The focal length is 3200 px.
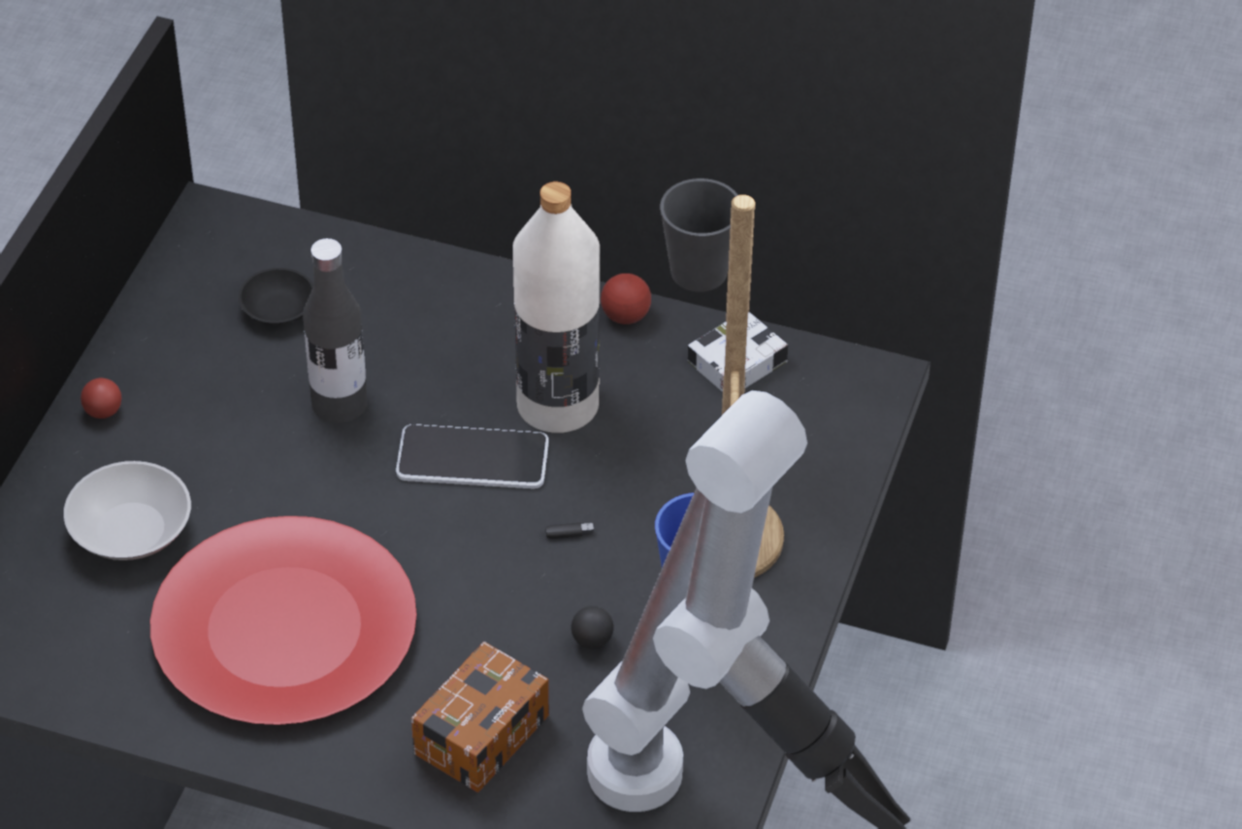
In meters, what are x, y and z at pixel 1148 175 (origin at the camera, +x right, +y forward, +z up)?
(0.820, 4.974, 0.372)

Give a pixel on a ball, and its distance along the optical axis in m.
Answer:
[101, 398], 3.380 m

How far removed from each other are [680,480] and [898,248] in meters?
0.60

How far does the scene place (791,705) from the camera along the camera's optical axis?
278.4cm

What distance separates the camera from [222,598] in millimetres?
3242

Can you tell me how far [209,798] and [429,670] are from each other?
1.07 meters

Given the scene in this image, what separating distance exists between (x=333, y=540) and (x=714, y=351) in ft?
1.55

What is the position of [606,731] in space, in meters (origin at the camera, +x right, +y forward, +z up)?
(-0.013, 3.006, -0.298)

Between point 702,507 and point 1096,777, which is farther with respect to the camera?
point 1096,777

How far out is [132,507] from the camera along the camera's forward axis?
3.32 metres

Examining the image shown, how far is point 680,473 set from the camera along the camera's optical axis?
336.5cm

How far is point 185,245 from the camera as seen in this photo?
11.770 feet

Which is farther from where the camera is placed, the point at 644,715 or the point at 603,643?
the point at 603,643

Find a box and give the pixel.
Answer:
(759, 352)

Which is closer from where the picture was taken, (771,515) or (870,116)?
(771,515)

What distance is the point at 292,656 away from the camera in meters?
3.19

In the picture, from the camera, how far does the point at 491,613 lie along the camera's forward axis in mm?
3237

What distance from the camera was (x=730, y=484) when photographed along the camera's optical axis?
8.633 feet

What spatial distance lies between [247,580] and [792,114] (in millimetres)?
907
